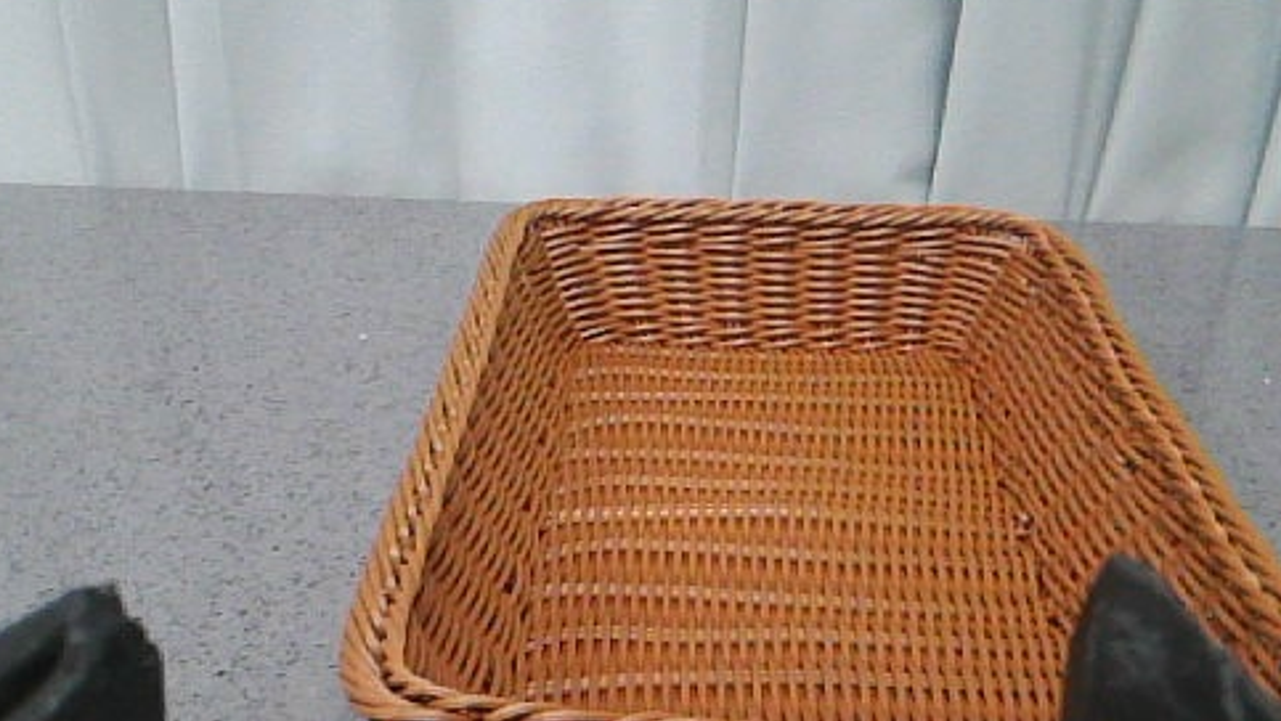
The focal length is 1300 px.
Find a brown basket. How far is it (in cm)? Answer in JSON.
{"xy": [767, 494], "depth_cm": 48.0}
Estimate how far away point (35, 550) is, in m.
0.45
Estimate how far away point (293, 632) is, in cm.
41.9
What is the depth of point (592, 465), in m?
0.49
